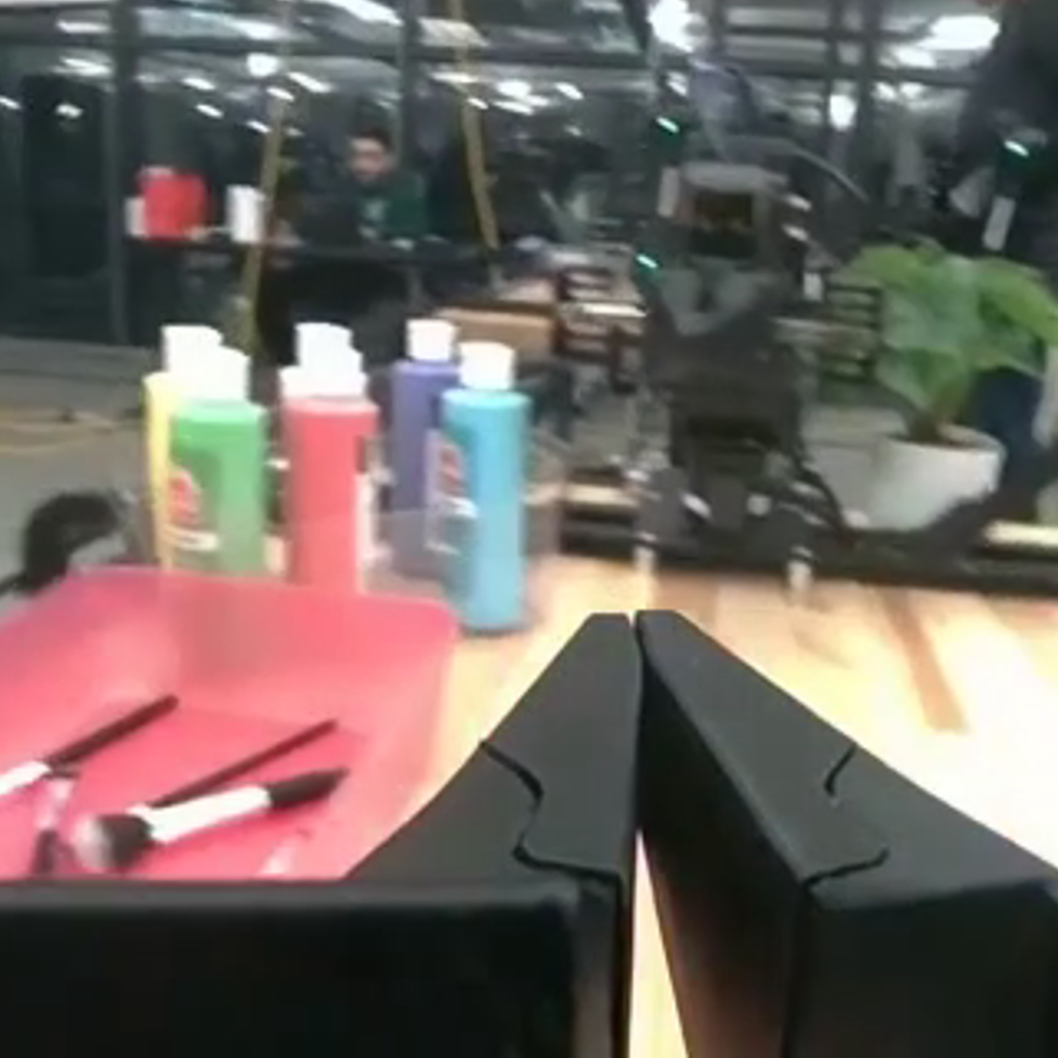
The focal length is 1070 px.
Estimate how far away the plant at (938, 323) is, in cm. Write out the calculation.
Actual size ≈ 13.6 cm
Opposite edges: (873, 373), (1017, 264)
Size in pixels = √((1017 - 873)² + (373 - 264)²) = 181 px
Distance = focal length · actual size / size in pixels = 1070 · 13.6 / 181 = 80.4 cm
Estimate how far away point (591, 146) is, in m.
4.415
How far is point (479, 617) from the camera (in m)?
0.645
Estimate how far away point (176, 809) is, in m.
0.431
